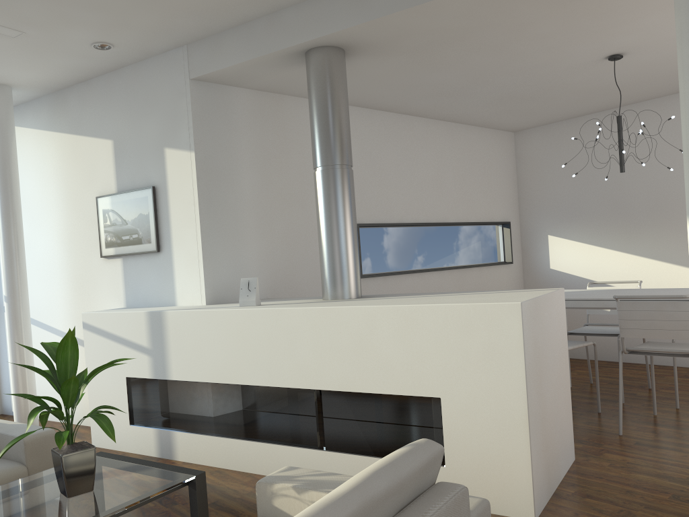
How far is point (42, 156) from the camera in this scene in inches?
173

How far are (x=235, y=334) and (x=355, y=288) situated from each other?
68 centimetres

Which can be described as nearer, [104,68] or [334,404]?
[334,404]

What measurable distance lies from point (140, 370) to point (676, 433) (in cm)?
300

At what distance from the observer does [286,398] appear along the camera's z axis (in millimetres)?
2929

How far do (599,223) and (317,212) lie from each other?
3.15m

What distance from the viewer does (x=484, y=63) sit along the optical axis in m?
3.66

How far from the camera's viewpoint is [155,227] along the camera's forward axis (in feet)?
12.3

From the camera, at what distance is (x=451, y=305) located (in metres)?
2.42

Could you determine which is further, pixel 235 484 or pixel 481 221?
pixel 481 221

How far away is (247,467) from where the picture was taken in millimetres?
3063

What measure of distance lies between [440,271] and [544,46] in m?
2.10

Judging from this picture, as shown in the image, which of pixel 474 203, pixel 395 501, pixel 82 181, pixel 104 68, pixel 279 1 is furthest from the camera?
pixel 474 203

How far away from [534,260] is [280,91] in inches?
122

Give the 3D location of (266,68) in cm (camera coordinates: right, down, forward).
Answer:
(-45, -120, 347)

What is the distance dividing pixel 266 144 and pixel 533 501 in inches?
105

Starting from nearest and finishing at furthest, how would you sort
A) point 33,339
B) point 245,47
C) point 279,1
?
1. point 279,1
2. point 245,47
3. point 33,339

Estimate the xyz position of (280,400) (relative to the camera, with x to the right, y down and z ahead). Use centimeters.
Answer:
(-32, 62, 295)

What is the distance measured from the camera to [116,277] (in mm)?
4022

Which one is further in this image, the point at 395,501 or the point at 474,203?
the point at 474,203

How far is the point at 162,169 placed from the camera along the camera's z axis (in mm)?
3727

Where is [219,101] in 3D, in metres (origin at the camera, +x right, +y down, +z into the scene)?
(-0.77, -1.07, 3.70)

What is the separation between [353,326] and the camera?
2679mm
